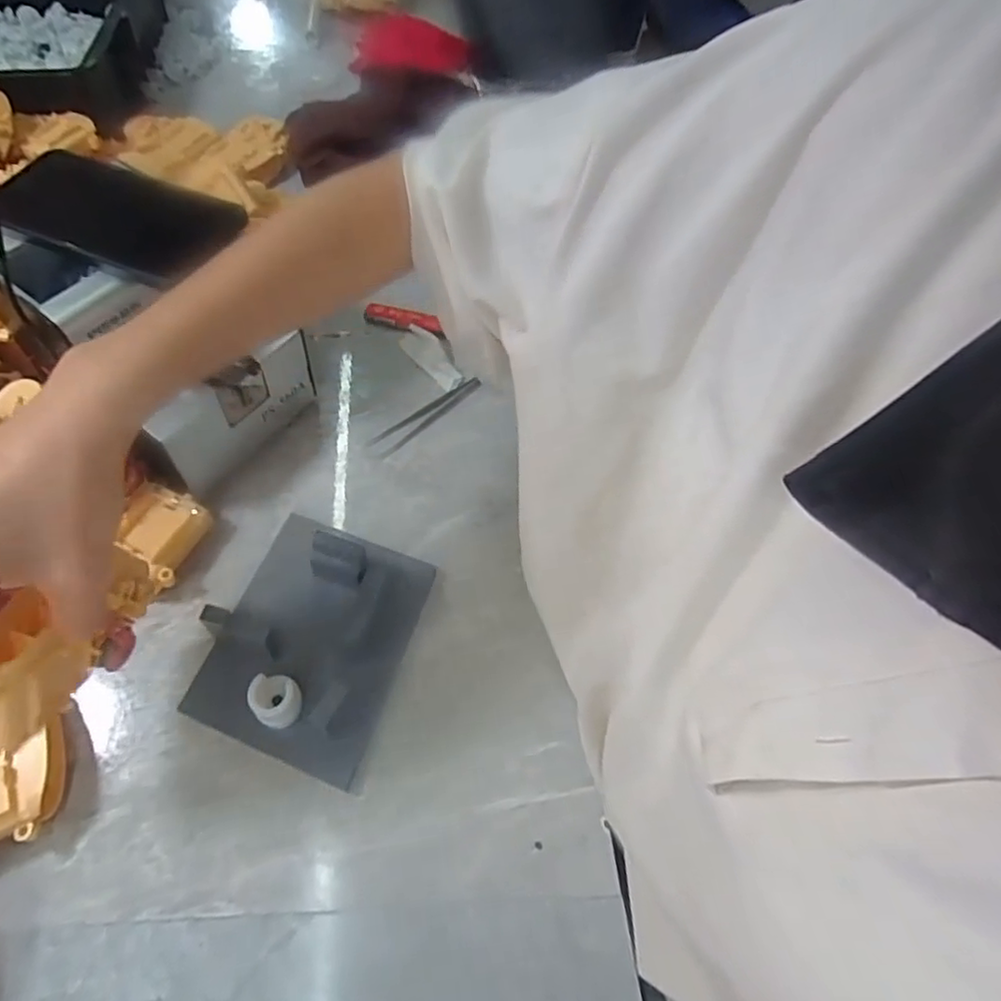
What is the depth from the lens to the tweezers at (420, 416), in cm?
49.2
